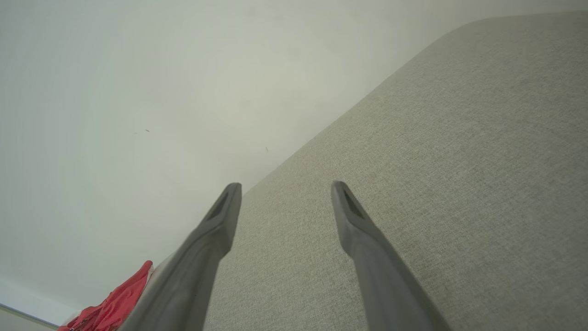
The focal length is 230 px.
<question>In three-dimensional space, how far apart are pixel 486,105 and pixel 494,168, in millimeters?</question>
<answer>Roughly 84 mm</answer>
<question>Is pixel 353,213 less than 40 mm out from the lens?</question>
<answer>No</answer>
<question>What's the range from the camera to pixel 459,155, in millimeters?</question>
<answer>Roughly 197 mm</answer>
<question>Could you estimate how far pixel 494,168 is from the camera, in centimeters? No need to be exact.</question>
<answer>Roughly 17 cm</answer>
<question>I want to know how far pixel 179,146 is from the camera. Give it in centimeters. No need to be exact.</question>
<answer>Roughly 60 cm</answer>
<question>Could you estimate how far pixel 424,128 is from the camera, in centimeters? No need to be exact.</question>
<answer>Roughly 25 cm</answer>
